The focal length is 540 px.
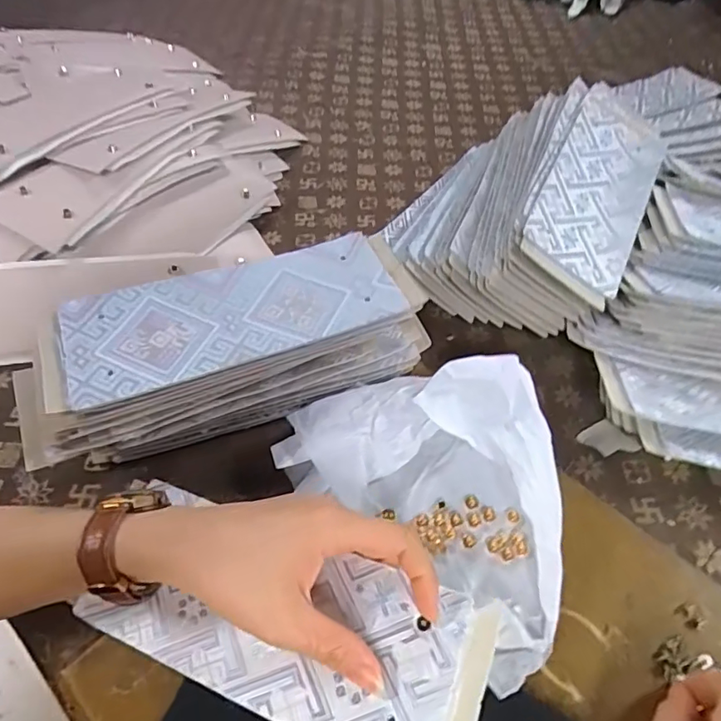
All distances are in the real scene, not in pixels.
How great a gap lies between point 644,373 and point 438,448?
17.9 cm

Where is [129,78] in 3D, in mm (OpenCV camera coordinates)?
(-248, -302, 577)

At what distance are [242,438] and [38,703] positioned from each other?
2.863ft

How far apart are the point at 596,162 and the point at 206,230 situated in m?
0.382

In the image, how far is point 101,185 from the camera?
496 mm

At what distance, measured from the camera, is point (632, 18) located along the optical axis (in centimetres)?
101.7

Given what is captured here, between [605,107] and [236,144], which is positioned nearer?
[605,107]

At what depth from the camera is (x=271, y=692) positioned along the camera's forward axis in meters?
0.278

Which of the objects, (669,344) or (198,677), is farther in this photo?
(669,344)

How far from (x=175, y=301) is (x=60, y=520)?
151 millimetres

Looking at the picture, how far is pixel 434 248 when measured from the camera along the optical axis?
495 millimetres

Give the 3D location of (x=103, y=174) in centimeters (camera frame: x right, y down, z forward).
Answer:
(-23.8, -17.2, 49.8)

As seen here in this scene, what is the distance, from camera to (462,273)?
1.569 feet

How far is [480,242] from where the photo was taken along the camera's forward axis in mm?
480

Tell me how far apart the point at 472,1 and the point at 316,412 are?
105.6 cm

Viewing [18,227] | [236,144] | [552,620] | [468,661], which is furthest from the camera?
[236,144]

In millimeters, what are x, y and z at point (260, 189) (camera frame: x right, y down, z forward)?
(-109, -186, 588)

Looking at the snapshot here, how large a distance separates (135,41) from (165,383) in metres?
0.657

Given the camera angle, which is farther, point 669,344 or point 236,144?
point 236,144

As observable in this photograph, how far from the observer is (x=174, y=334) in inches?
13.83

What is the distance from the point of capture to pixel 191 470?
0.404m

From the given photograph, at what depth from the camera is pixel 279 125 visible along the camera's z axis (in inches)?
27.15

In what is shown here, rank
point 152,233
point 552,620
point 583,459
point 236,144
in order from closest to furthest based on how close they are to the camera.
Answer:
point 552,620
point 583,459
point 152,233
point 236,144
